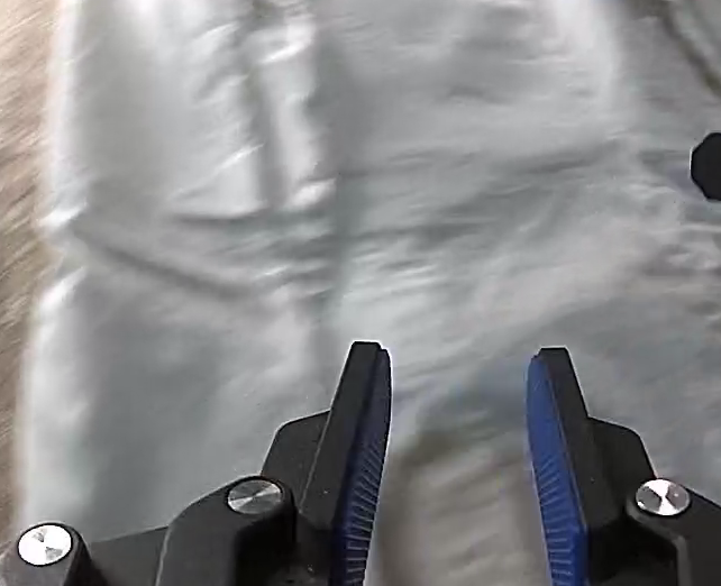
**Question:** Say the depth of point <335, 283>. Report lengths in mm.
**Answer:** It's 240 mm away.

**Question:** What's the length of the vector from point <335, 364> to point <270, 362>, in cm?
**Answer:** Somewhere around 2.1 cm.

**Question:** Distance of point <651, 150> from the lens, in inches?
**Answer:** Estimated at 12.1 in.

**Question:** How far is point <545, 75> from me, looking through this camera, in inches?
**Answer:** Close to 12.9 in.

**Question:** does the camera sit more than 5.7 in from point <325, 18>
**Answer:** yes

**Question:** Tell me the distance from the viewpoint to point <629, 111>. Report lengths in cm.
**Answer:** I'd say 32.1 cm.

